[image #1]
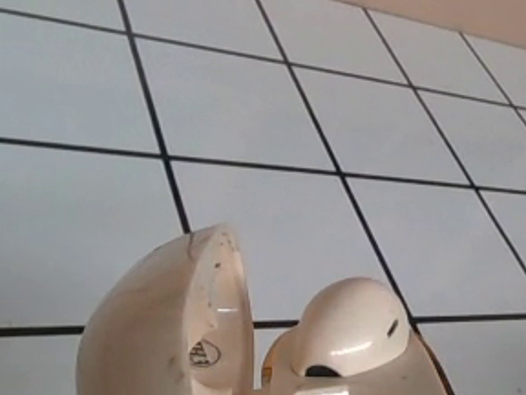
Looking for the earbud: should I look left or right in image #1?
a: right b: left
a
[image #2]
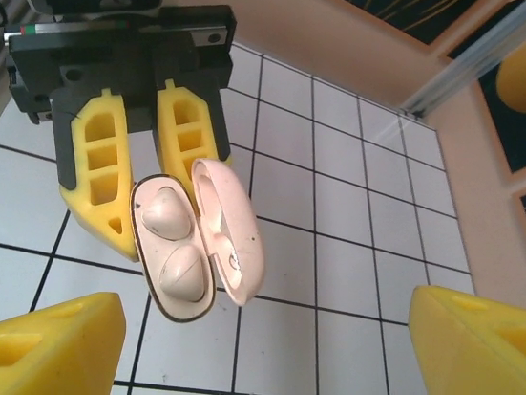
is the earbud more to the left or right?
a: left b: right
a
